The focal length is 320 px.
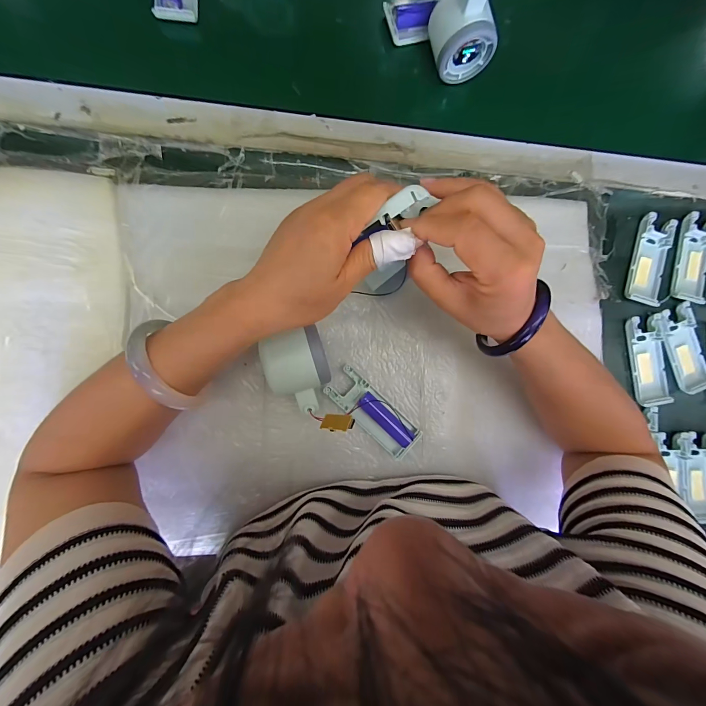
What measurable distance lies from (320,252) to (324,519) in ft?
0.681

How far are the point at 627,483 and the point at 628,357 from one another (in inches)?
7.82

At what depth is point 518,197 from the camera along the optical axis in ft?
1.160

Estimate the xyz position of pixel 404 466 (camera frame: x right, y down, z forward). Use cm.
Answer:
(5.4, 11.8, 33.6)

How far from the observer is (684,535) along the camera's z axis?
22.1cm

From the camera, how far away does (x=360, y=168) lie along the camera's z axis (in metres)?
0.335

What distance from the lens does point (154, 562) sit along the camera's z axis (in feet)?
0.633

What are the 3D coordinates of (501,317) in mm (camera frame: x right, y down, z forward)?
(102, -24, 220)

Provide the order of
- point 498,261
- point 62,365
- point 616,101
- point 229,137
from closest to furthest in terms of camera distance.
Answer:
point 498,261, point 62,365, point 229,137, point 616,101

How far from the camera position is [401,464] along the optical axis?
0.335 meters

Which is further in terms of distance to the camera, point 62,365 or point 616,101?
point 616,101

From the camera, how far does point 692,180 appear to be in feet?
1.257

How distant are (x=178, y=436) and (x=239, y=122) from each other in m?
0.317

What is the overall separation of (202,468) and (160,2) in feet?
1.471

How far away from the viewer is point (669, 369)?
385 millimetres

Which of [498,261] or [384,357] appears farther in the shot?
[384,357]

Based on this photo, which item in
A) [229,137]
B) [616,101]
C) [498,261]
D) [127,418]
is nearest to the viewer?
[498,261]

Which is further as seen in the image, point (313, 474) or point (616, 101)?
point (616, 101)

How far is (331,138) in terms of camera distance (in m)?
0.335

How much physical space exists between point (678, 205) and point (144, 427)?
61.6cm

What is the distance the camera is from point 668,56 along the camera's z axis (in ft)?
2.506

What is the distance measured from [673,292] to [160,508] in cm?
61.2

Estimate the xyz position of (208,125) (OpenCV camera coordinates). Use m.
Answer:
(-0.144, -0.227, 0.319)
